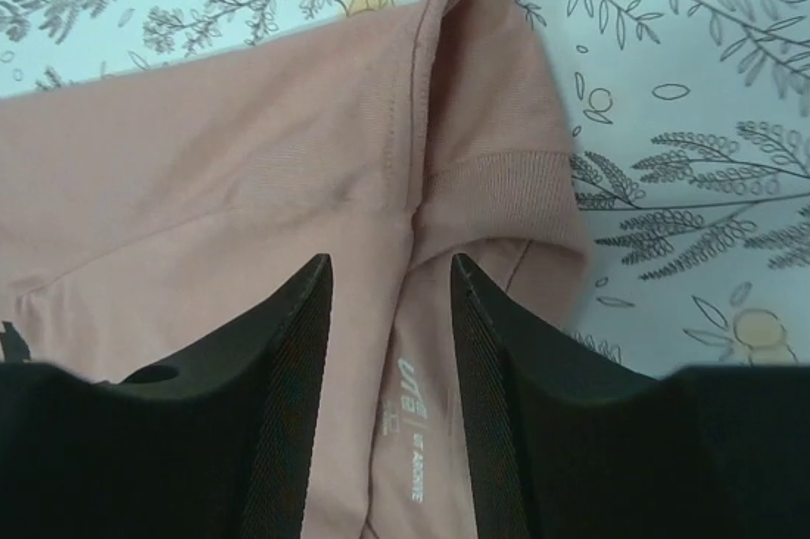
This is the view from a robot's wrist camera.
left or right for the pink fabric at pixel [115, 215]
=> The pink fabric at pixel [115, 215] is positioned to the gripper's left.
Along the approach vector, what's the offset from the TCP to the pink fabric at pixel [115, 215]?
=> The fingertips would draw level with the pink fabric at pixel [115, 215] after a forward move of 7.3 cm.
